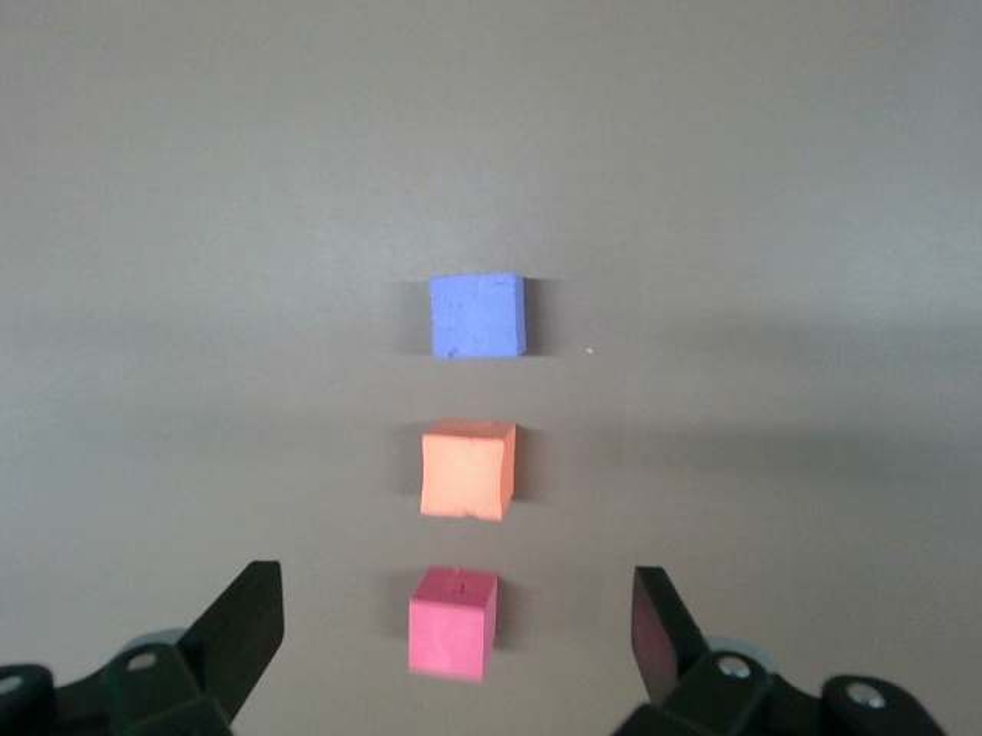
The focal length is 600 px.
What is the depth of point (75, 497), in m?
0.561
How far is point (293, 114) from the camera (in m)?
0.478
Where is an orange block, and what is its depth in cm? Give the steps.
Location: (468, 456)
Edge pixels: (465, 514), (470, 422)
Apparent size = √((470 − 465)² + (514 − 422)²) = 92 px
Actual size ≈ 7.1 cm
Depth = focal length × actual size / apparent size = 600 × 7.1 / 92 = 46.3 cm
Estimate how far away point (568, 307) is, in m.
0.467
